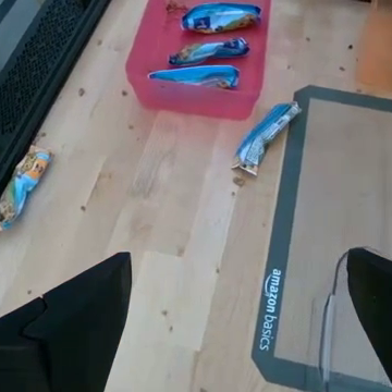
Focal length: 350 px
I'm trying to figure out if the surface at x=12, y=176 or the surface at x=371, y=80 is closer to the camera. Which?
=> the surface at x=12, y=176
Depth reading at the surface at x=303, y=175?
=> 476 millimeters
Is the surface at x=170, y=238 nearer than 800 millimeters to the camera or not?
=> yes
